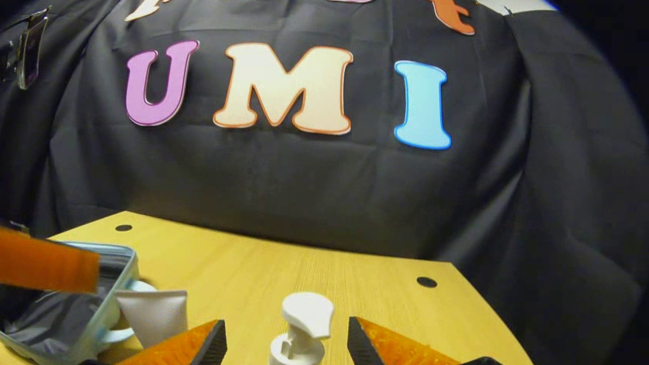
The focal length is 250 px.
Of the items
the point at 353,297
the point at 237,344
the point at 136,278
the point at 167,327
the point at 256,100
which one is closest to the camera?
the point at 167,327

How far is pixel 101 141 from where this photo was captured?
2.225 ft

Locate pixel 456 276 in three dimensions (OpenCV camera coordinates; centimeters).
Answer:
(40.0, 29.0, 61.2)

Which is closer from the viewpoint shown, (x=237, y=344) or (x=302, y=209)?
(x=237, y=344)

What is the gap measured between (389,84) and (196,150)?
0.634m

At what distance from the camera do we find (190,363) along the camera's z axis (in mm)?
69

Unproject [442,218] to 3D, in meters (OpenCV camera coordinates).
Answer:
(0.376, 0.115, 0.725)

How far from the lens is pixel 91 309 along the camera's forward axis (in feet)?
0.660

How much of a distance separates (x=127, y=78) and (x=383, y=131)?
950 mm

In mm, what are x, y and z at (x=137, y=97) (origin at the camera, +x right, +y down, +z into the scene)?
(-638, -379, 660)

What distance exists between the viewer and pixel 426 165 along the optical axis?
69.8 centimetres

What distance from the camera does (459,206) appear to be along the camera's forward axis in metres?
0.724

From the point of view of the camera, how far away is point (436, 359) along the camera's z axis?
0.077m

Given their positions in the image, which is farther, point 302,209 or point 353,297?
point 302,209

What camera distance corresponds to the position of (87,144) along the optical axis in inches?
26.75

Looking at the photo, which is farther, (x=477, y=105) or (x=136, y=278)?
(x=477, y=105)

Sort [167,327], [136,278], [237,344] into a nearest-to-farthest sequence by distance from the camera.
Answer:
[167,327], [237,344], [136,278]

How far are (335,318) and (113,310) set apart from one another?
365 mm

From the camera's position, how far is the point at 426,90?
0.709 m

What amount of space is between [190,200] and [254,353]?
1.954ft

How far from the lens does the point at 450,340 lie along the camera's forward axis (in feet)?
1.048

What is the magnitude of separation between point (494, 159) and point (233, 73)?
35.69 inches

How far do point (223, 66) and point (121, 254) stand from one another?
670 millimetres
